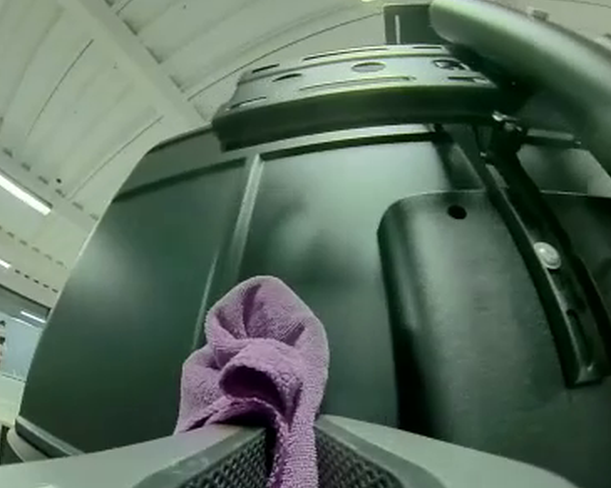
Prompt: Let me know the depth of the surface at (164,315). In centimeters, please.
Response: 17.1 cm

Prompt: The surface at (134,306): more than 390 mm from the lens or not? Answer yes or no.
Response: No

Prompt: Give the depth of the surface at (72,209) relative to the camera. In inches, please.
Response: 85.0 in

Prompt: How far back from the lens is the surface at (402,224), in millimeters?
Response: 153 mm

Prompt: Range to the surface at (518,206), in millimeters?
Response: 122 mm

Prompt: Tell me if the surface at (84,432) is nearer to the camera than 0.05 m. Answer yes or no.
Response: No

